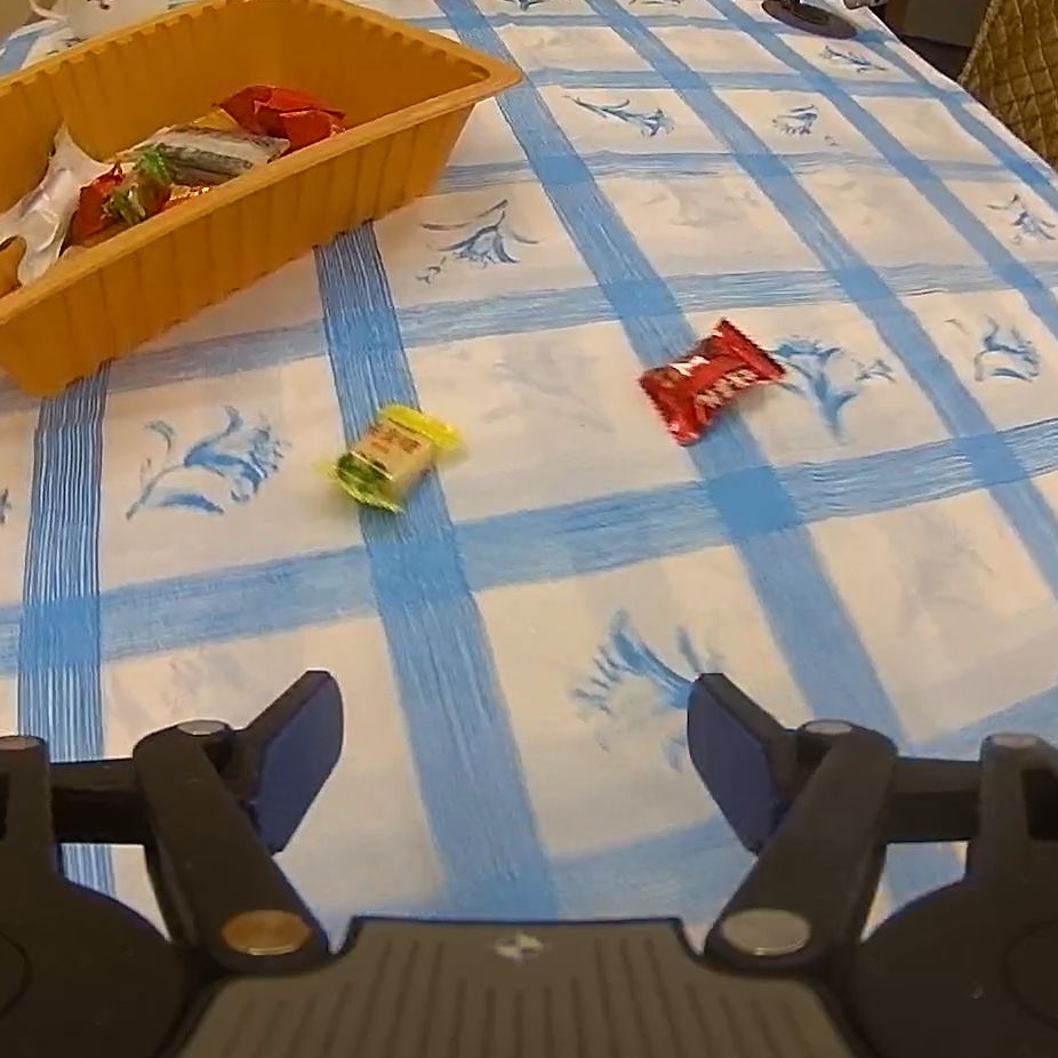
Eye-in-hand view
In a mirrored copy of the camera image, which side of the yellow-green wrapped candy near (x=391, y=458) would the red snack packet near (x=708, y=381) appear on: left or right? Left
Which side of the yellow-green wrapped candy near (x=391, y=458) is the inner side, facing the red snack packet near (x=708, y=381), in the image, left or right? Right
